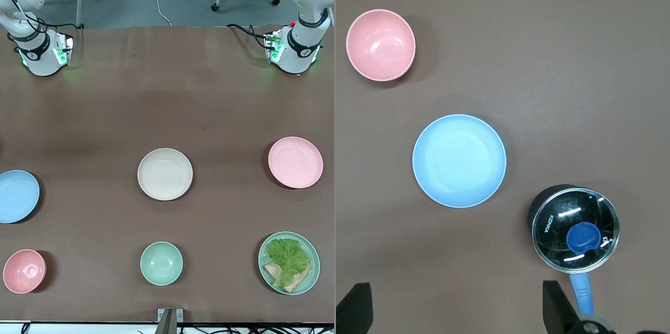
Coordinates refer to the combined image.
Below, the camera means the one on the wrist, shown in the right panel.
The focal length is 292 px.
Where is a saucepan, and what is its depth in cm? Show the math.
Position in the image: (574, 231)
Endpoints: (529, 231), (608, 258)
Span in the image = sqrt((608 - 529)^2 + (258 - 231)^2) = 83 px
True span: about 16.2 cm
Distance from the camera = focal length * true span / span in the image = 292 * 16.2 / 83 = 57.0 cm
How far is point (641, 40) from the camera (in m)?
0.603
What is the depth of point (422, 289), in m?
0.673
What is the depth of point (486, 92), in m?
0.623
